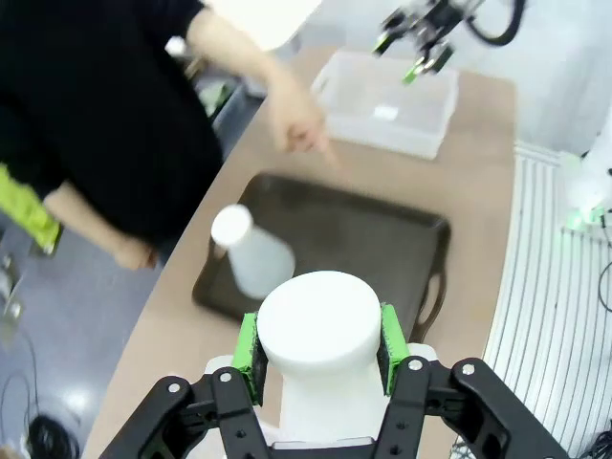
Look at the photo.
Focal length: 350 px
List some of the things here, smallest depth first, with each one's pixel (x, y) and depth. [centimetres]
dark brown tray: [397, 250]; 57.5 cm
clear plastic bin: [365, 99]; 74.6 cm

